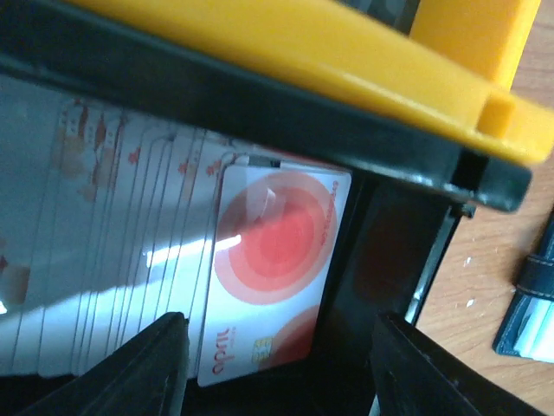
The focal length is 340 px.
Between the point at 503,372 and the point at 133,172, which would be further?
the point at 503,372

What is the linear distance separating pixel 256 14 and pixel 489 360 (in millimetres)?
242

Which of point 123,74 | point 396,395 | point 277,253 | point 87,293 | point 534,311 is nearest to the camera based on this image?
point 123,74

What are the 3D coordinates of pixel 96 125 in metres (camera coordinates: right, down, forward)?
(-0.049, -0.023, 0.092)

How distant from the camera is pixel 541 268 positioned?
0.593ft

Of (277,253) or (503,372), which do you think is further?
(503,372)

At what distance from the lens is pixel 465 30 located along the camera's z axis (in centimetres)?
10.8

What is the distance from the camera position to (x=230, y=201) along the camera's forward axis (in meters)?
0.11

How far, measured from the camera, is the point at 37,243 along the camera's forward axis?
0.310 feet

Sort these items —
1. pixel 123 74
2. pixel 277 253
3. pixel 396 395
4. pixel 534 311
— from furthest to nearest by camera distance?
1. pixel 534 311
2. pixel 277 253
3. pixel 396 395
4. pixel 123 74

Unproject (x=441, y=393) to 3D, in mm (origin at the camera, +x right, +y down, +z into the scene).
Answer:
(29, 32, 58)

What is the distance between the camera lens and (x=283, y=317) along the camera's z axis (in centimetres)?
13.8

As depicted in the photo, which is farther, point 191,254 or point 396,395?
point 191,254

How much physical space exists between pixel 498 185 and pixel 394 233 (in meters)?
0.06

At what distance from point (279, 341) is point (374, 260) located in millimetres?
52

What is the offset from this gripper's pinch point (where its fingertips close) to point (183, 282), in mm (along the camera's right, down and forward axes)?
(-32, -10, 18)

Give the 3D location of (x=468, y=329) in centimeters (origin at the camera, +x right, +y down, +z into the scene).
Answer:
(11.2, 6.9, 19.2)

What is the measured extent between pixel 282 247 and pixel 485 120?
82 millimetres

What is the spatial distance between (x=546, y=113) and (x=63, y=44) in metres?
0.08

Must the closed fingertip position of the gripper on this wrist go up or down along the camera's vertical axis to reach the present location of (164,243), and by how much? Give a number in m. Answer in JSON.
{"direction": "up", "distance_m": 0.024}

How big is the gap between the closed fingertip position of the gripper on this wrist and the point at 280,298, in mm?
39

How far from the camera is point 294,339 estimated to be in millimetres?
145

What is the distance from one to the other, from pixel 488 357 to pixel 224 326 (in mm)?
176

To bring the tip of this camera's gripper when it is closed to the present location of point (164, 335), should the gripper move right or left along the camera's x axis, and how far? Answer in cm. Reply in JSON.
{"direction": "left", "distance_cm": 2.7}

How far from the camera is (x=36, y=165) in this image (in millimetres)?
90

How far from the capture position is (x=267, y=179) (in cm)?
11.7

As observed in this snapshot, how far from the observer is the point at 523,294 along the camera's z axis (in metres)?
0.19
